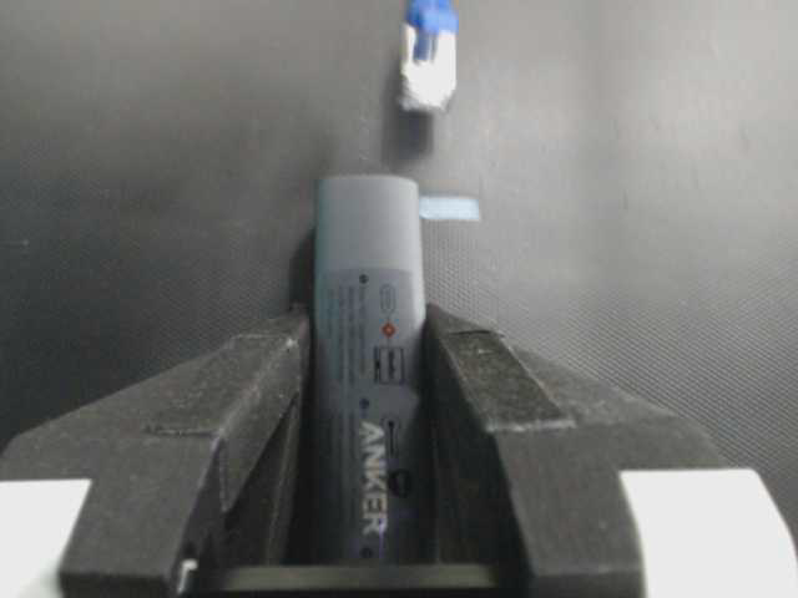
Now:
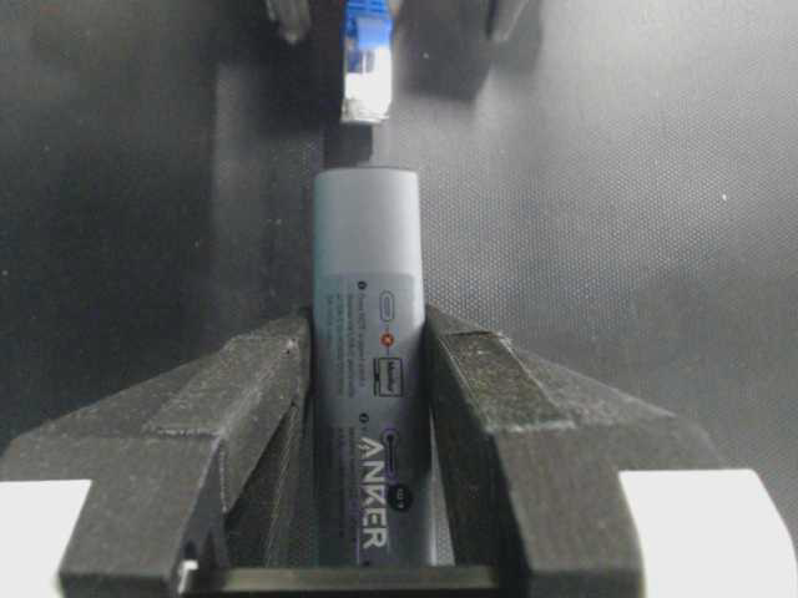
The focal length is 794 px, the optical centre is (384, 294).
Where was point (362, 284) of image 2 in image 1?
moved
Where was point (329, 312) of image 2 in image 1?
moved
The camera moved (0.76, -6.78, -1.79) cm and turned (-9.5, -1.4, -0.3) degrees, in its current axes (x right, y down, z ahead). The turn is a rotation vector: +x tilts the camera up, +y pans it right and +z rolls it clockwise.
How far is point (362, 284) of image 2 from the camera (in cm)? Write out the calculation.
Same point in image 1: it moved, so can't triangulate
Depth ≈ 14.7 cm
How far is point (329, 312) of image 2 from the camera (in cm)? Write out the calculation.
Same point in image 1: it moved, so can't triangulate
Depth ≈ 14.8 cm
